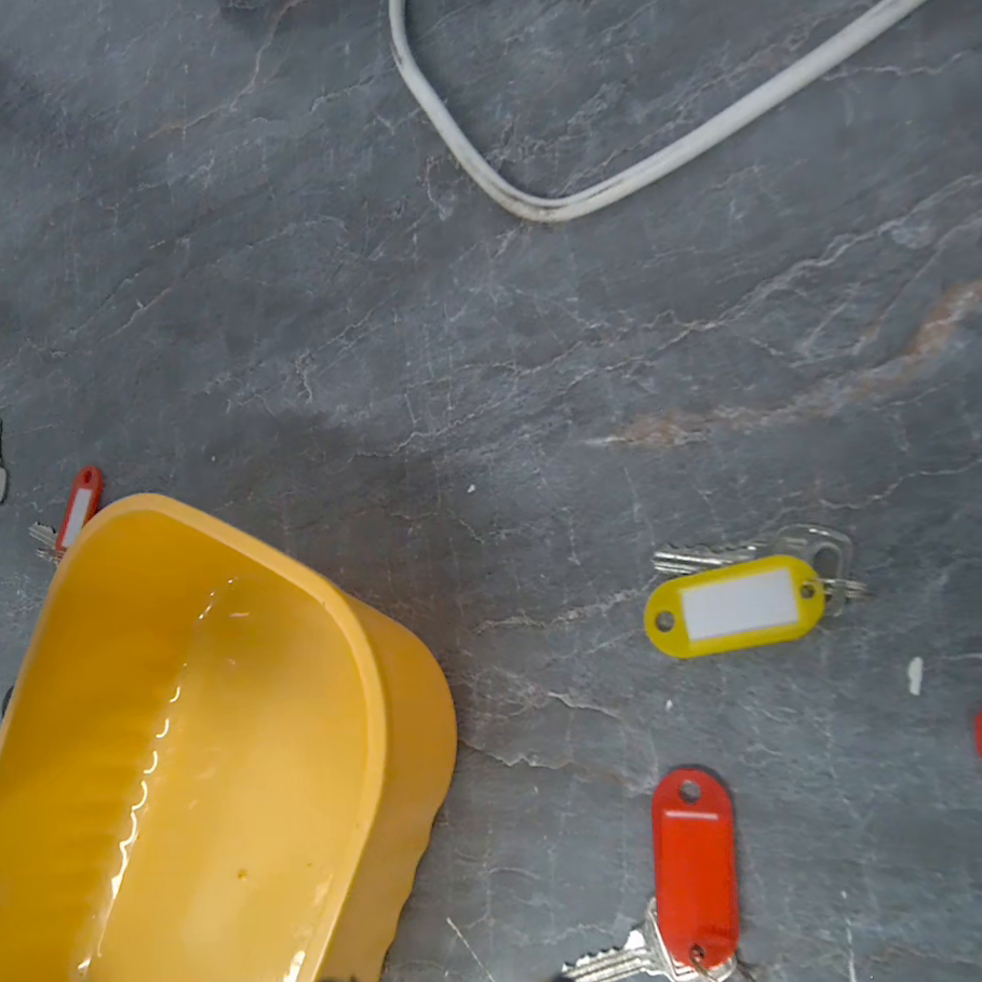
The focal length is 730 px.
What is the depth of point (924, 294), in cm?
19.8
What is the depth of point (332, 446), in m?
0.30
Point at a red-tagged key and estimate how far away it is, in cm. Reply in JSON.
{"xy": [690, 805], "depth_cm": 20.8}
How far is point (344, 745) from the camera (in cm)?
26.9
